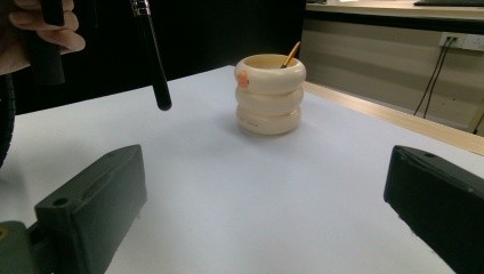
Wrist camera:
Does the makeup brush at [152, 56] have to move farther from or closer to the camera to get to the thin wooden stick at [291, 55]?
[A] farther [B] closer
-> A
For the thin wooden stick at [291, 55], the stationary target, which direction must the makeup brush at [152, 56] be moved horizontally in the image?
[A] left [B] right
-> B
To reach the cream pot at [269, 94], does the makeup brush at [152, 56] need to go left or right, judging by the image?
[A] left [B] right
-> B
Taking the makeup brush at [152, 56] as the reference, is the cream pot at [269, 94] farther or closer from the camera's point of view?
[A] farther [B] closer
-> A
